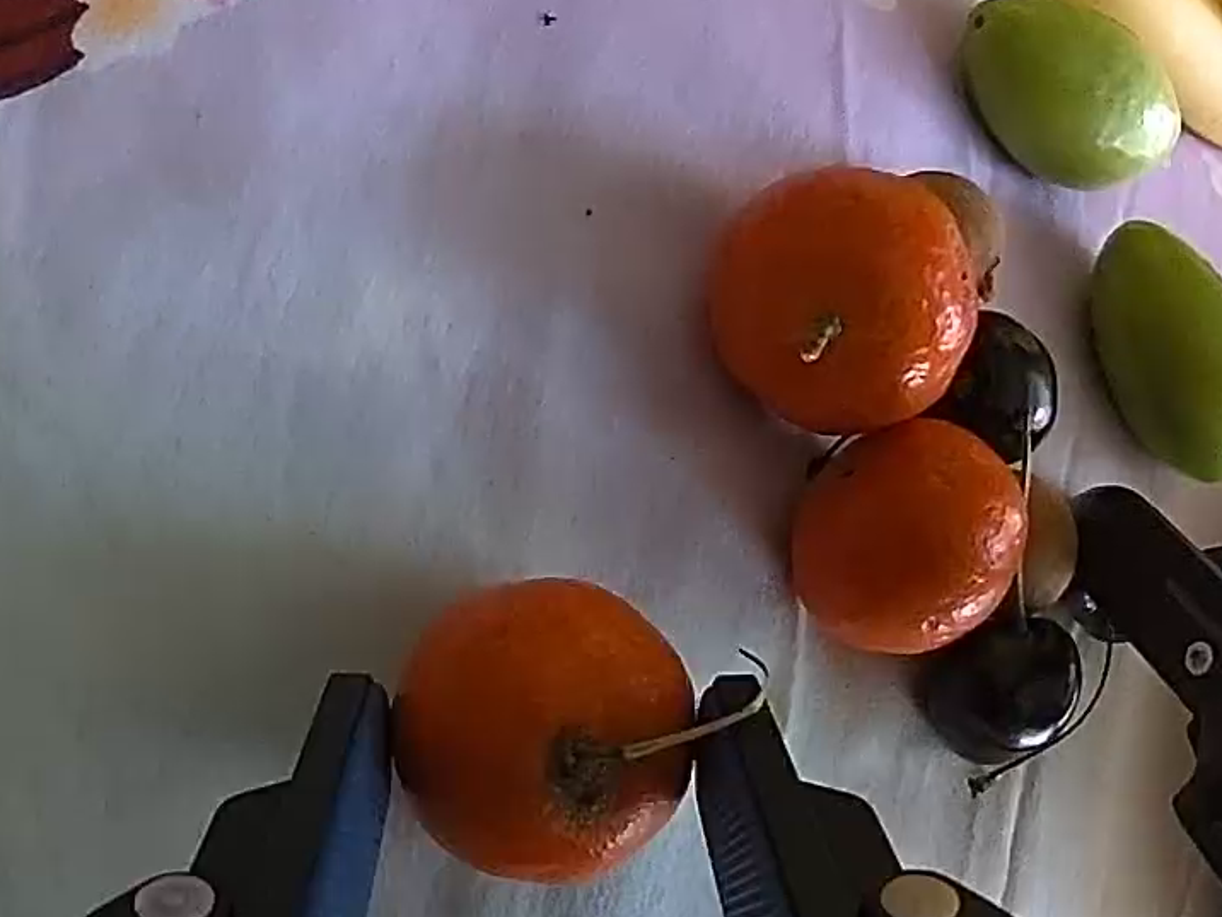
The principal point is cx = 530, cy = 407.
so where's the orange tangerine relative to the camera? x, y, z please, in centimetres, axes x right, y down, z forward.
(0.1, 3.1, 10.9)
